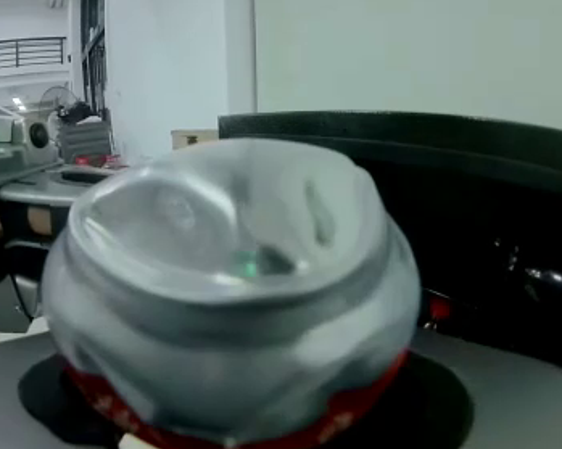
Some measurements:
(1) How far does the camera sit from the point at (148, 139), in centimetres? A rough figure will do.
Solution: approximately 191 cm
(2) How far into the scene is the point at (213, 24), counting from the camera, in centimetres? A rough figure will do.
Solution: approximately 104 cm
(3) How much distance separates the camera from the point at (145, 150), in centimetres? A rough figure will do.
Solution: approximately 201 cm
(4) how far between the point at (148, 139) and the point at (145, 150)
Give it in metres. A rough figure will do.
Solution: approximately 0.15 m
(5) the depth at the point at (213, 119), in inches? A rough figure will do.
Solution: approximately 51 in
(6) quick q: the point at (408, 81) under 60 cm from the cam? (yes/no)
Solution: no
